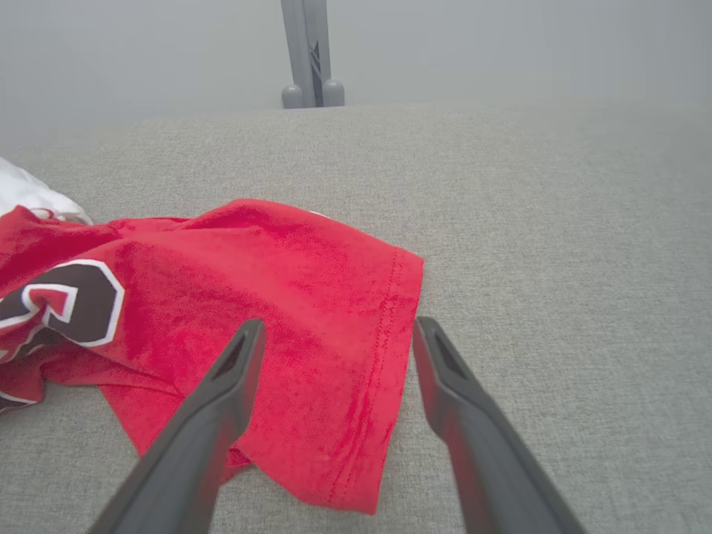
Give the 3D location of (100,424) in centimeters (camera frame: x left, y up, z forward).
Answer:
(12.5, -7.8, 16.9)

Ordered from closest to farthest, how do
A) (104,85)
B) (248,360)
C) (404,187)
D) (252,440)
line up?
(248,360) < (252,440) < (404,187) < (104,85)

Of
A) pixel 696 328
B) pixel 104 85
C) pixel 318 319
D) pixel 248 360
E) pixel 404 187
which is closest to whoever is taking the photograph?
pixel 248 360

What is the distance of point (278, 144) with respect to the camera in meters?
0.32

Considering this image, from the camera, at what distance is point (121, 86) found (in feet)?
2.05

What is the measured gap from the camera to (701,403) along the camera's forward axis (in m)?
0.18

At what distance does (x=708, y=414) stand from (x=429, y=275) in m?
0.15

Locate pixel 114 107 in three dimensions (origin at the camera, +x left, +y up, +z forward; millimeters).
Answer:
(456, 303, 655)

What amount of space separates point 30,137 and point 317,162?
0.33m

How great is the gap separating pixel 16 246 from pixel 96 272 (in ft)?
0.17

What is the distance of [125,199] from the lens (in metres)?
0.27

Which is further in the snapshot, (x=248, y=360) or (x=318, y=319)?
(x=318, y=319)

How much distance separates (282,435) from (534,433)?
0.12m

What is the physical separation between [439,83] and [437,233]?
55.0 centimetres

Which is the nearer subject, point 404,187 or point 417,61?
point 404,187

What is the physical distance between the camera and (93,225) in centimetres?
17.2

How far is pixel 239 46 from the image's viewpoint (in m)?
0.60

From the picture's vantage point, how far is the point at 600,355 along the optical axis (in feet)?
0.64

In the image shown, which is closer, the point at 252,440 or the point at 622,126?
the point at 252,440

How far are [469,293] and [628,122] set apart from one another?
0.27 meters

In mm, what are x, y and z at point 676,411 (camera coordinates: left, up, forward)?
(-156, -70, 182)

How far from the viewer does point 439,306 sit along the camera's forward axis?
210 mm

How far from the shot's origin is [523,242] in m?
0.24
